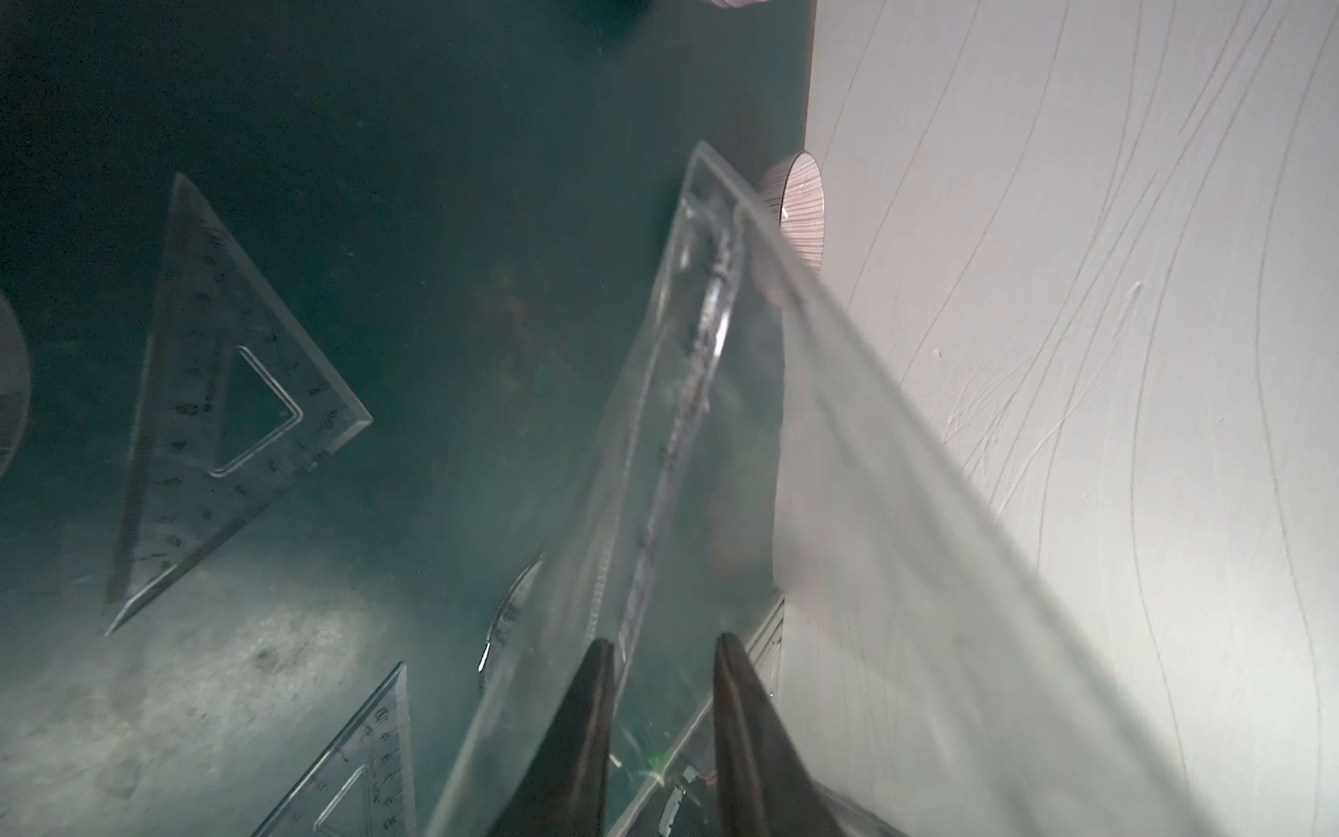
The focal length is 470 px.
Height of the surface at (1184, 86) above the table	30.5 cm
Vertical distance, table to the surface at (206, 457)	0.0 cm
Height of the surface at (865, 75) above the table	4.7 cm
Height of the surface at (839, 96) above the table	2.1 cm
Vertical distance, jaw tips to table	13.9 cm
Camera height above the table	18.4 cm
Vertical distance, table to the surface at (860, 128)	4.6 cm
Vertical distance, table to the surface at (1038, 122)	20.9 cm
